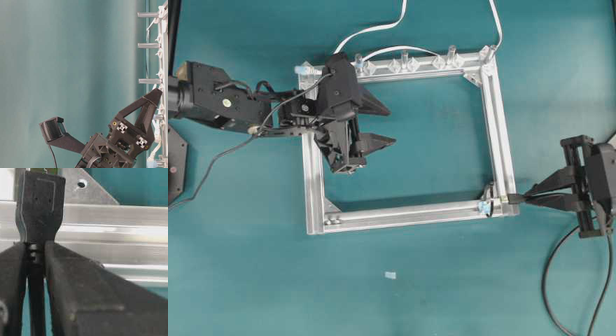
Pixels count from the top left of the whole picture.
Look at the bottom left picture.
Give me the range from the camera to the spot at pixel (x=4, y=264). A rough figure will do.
The camera is 12 cm from the spot at pixel (x=4, y=264).
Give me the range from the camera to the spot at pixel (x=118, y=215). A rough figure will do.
The camera is 21 cm from the spot at pixel (x=118, y=215).
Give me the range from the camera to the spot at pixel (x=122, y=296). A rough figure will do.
The camera is 9 cm from the spot at pixel (x=122, y=296).
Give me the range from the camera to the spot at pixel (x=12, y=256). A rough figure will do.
The camera is 13 cm from the spot at pixel (x=12, y=256).
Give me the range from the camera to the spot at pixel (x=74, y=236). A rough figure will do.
The camera is 21 cm from the spot at pixel (x=74, y=236).
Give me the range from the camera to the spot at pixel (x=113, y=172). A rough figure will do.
The camera is 25 cm from the spot at pixel (x=113, y=172).
